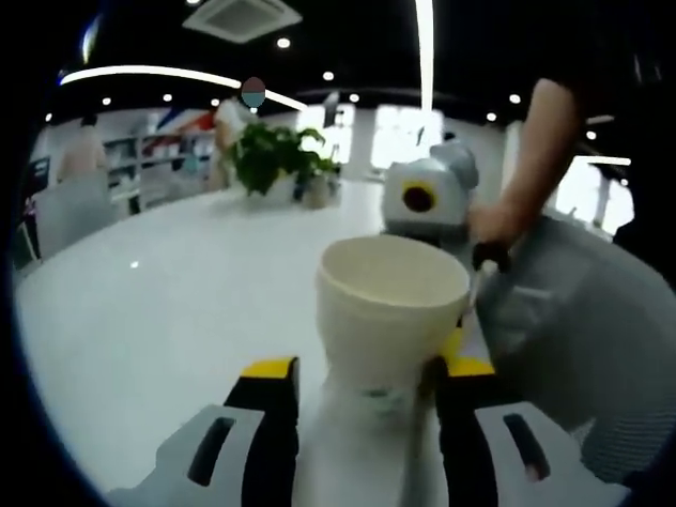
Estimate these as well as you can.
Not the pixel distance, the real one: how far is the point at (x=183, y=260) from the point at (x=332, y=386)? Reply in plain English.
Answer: Straight line: 1.1 ft.
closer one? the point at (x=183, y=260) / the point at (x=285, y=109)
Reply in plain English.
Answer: That's the point at (x=183, y=260).
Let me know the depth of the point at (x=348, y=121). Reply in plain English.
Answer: Around 15.4 ft.
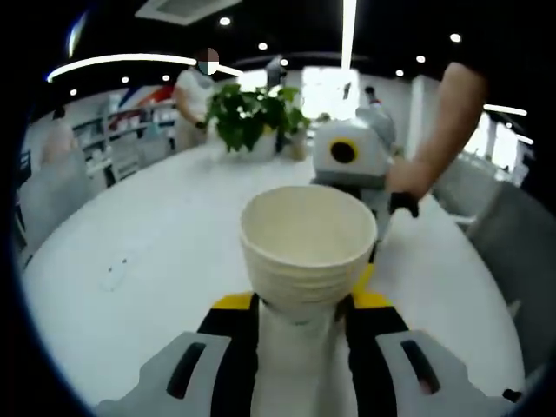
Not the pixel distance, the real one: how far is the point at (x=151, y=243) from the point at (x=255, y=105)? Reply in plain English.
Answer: Straight line: 1.5 ft.
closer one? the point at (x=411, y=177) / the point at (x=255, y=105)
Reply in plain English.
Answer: That's the point at (x=411, y=177).
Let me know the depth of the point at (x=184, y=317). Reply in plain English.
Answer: Around 0.5 ft.
